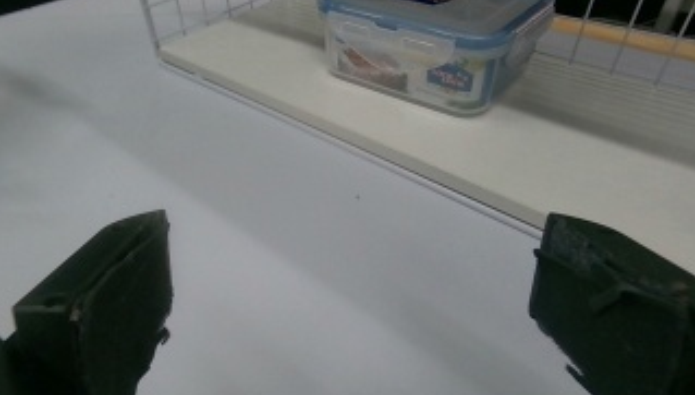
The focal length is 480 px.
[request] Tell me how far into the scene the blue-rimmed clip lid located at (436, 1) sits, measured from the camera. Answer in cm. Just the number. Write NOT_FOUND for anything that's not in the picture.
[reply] 28.4
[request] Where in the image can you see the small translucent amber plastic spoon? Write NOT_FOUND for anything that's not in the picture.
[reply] NOT_FOUND
